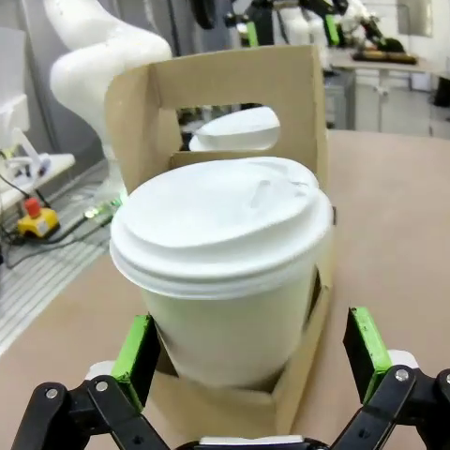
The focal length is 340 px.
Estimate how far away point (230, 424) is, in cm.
16.7
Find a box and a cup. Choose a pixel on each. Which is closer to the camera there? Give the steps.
Box: at (280, 79), depth ≈ 15.2 cm
Cup: at (219, 239), depth ≈ 10.3 cm
Compare the depths: 10.3 < 15.2
Closer: cup
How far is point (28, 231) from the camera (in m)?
0.75
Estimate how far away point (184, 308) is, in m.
0.11
